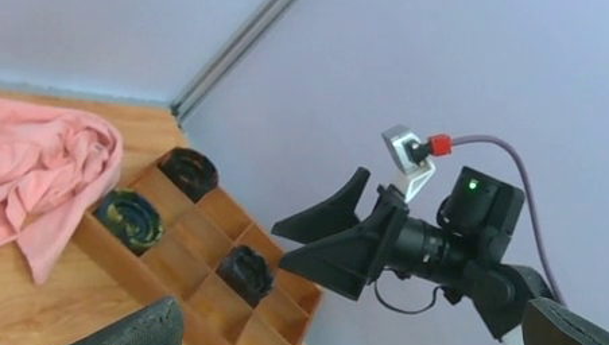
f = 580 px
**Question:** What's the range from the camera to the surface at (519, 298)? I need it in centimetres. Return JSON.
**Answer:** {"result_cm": 51.5}

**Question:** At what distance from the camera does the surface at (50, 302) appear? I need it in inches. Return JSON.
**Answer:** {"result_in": 26.9}

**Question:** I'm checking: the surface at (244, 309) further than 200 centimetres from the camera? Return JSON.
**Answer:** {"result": false}

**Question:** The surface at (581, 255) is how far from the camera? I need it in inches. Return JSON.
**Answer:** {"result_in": 30.4}

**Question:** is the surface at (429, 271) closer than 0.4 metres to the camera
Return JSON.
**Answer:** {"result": false}

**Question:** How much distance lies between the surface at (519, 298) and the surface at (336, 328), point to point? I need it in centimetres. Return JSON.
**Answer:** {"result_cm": 52.0}

